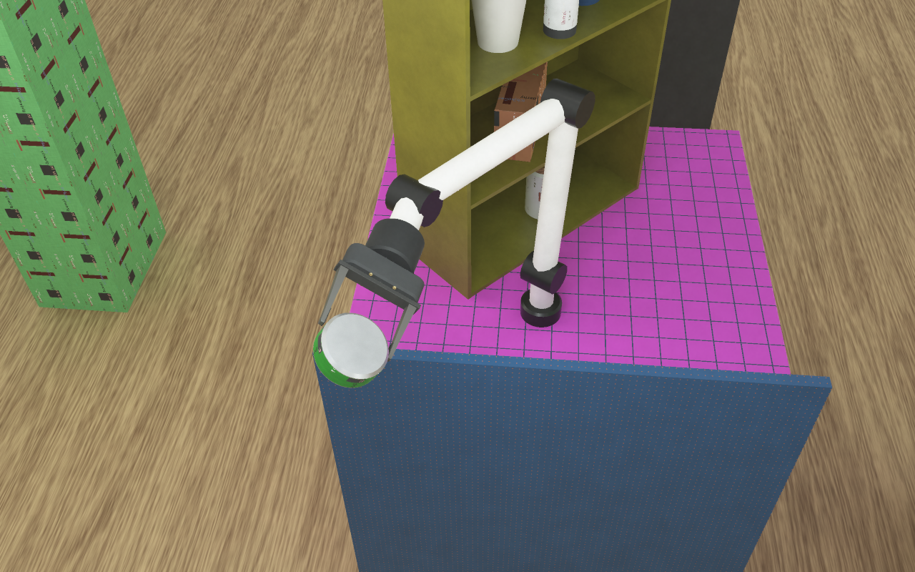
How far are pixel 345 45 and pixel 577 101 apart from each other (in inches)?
109.68

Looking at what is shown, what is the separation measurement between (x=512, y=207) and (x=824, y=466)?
4.002 ft

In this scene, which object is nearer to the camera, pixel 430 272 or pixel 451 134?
pixel 451 134

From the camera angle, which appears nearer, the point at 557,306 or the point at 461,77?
the point at 461,77

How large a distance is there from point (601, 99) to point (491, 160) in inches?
19.29

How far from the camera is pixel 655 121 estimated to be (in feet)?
7.407

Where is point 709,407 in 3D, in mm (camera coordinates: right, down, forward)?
(383, 184, 1325)

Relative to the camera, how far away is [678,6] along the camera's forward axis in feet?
6.636

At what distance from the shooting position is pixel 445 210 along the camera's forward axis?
1.456 meters

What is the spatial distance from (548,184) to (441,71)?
0.756 feet

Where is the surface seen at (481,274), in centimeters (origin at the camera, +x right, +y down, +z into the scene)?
(4.4, -2.0, 158.4)

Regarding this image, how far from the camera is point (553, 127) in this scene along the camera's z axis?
1226 mm

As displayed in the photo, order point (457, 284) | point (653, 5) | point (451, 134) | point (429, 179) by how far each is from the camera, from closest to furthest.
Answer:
1. point (429, 179)
2. point (451, 134)
3. point (653, 5)
4. point (457, 284)

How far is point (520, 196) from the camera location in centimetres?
173.3

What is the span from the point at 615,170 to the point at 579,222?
6.73 inches

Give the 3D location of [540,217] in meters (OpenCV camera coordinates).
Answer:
(0.129, -0.108, 1.367)

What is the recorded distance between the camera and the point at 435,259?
157.3 cm

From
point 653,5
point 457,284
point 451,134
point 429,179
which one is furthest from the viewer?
point 457,284

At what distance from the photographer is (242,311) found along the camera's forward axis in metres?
2.719

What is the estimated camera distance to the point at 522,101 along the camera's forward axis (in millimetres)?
1431

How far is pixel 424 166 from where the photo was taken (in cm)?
143.8

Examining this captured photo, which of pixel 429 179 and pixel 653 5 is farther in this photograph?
pixel 653 5

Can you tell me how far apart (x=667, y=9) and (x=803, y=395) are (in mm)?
673
